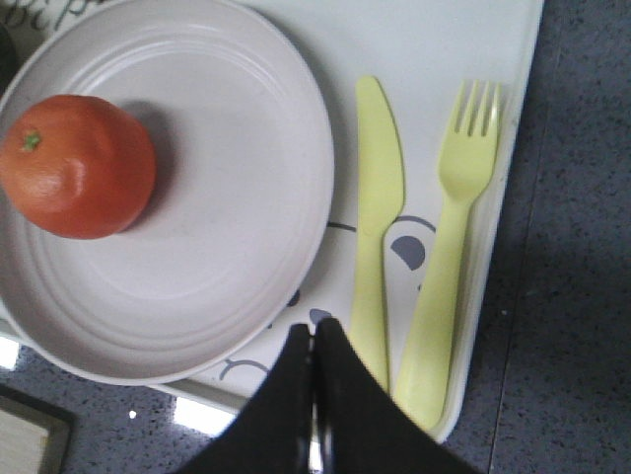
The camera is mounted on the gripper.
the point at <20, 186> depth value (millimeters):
225
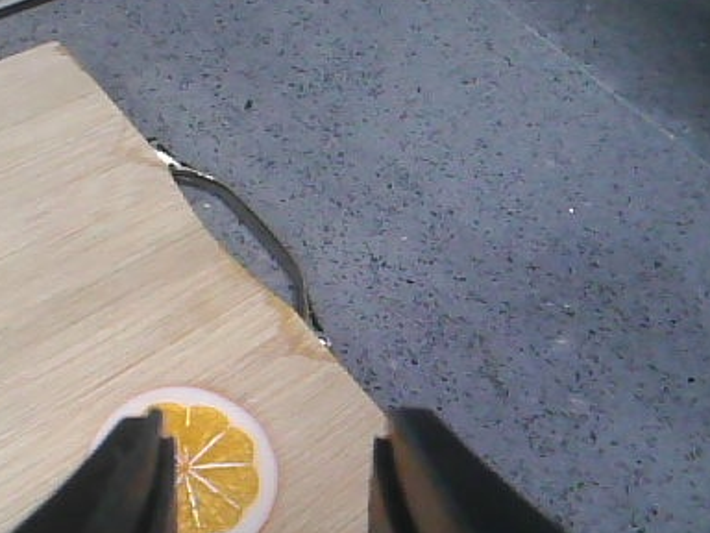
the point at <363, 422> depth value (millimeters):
301
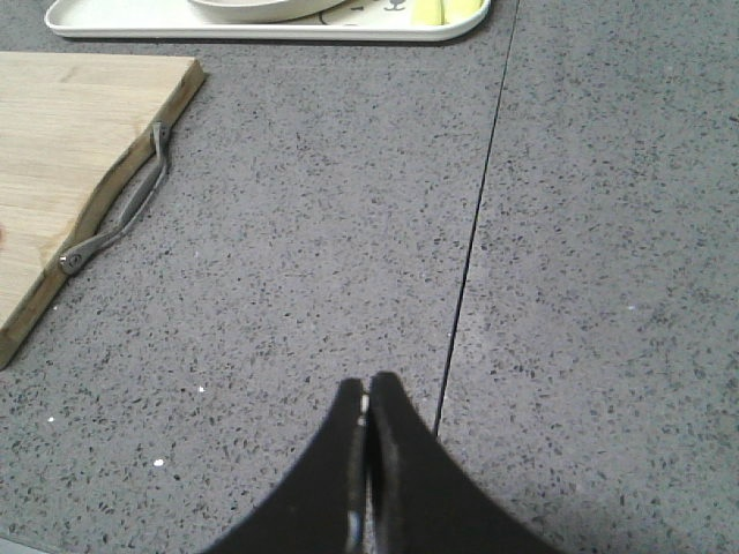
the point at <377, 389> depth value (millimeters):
105
